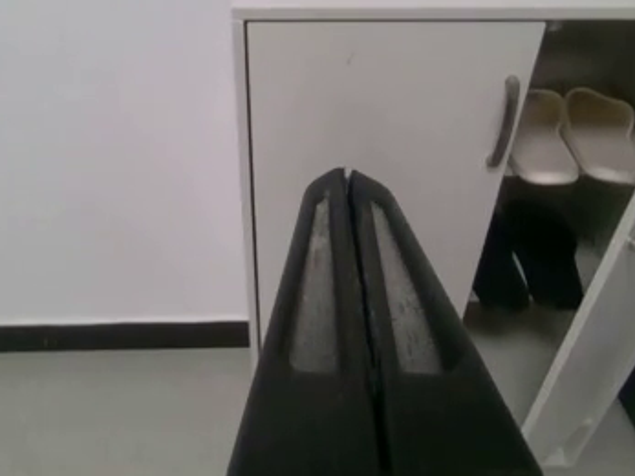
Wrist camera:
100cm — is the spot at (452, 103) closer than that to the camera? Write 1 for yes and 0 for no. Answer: 1
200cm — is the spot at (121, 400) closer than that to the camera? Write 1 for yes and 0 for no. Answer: 1
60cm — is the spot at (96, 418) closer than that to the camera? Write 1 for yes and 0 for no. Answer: 0
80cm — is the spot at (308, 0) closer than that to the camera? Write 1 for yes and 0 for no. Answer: 1
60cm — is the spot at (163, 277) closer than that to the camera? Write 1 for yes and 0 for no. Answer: 0
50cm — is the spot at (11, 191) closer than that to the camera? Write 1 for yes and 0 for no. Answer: 0
